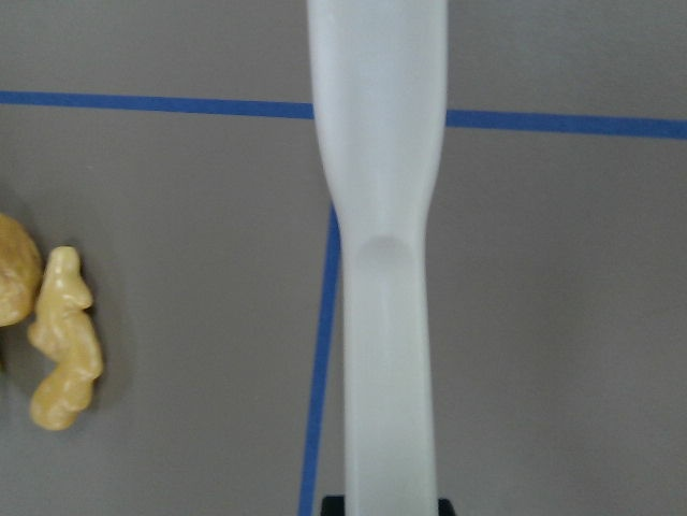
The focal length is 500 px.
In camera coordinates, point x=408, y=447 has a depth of 6.2 in.
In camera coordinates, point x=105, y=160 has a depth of 14.6 in.
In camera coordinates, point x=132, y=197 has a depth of 14.5 in.
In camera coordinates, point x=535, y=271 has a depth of 11.5 in.
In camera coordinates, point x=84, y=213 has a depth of 14.9 in.
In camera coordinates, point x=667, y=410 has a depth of 10.9 in.
